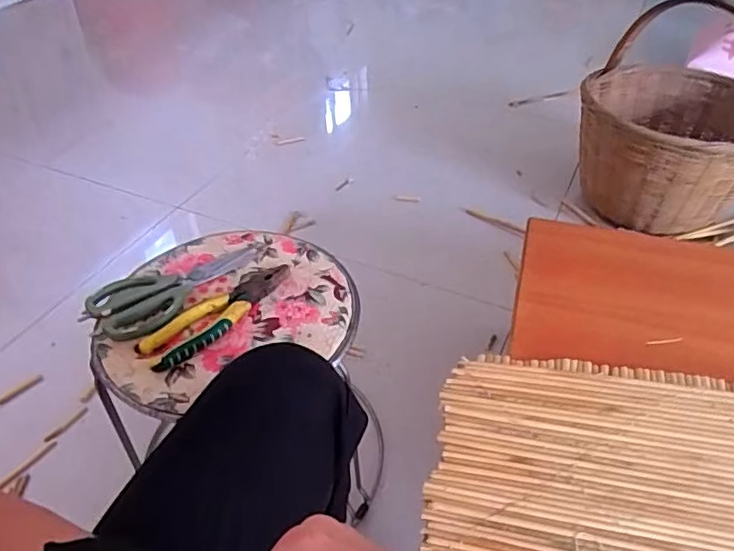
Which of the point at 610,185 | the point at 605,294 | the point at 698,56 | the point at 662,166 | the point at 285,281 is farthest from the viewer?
the point at 698,56

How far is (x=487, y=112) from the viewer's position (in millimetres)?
1806

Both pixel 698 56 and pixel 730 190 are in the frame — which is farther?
pixel 698 56

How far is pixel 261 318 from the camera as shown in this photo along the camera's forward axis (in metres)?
0.662

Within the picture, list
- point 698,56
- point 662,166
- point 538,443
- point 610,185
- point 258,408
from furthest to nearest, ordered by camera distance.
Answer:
point 698,56
point 610,185
point 662,166
point 538,443
point 258,408

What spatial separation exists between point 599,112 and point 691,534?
2.936 feet

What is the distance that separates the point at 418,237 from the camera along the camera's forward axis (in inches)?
52.31

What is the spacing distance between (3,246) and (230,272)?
1.746 metres

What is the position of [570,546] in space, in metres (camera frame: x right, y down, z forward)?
(0.186, 0.248, 0.508)

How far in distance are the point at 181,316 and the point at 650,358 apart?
1.857 ft

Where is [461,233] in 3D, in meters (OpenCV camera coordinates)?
(0.220, -0.096, 1.329)

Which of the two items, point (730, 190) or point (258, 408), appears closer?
point (258, 408)

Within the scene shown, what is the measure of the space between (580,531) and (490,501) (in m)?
0.085

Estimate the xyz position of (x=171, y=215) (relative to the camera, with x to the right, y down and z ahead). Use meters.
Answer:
(-0.484, -0.146, 1.457)

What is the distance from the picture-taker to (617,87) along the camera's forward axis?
142.4 centimetres

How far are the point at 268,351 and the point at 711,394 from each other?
0.478 metres

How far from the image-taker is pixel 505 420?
613 millimetres

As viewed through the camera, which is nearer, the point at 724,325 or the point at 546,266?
the point at 724,325

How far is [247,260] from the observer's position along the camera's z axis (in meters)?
0.733

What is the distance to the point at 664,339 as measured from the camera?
0.712 m

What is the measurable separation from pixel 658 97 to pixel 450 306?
79.3 centimetres

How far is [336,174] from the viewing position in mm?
1573

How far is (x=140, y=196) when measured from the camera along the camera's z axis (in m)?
1.482
